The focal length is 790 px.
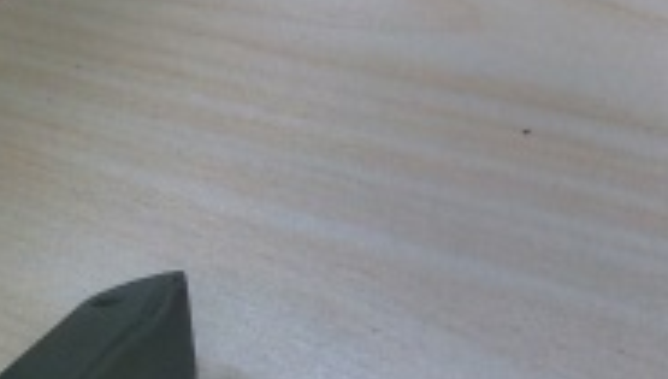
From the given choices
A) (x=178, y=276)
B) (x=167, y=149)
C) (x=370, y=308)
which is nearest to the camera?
(x=178, y=276)

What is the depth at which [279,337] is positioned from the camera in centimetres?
11.5

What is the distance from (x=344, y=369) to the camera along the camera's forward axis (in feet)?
0.36

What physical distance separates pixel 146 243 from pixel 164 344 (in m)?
0.04

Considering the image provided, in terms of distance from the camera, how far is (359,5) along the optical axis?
0.15m

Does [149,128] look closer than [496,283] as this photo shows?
No

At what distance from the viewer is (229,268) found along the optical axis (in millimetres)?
123

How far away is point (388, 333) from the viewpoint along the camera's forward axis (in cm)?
11.3

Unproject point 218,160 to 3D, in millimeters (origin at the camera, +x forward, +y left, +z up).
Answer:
(135, 19, 4)

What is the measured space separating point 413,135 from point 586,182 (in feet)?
0.10

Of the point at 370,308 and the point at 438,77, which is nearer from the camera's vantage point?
the point at 370,308

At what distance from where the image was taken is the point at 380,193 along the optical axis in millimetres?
127

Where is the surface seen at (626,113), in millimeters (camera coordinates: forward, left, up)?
(131, -50, 13)

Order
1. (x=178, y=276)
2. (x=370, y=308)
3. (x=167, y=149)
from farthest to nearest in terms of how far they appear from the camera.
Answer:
(x=167, y=149) → (x=370, y=308) → (x=178, y=276)

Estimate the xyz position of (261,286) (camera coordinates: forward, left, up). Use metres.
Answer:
(0.120, 0.011, -0.015)

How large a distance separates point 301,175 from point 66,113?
0.144 ft

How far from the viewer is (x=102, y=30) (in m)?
0.15

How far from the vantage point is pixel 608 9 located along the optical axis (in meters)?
0.15

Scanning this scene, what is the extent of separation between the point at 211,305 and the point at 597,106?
72mm

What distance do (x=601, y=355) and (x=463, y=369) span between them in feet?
0.07

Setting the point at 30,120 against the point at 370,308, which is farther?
the point at 30,120

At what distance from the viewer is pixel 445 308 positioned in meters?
0.11
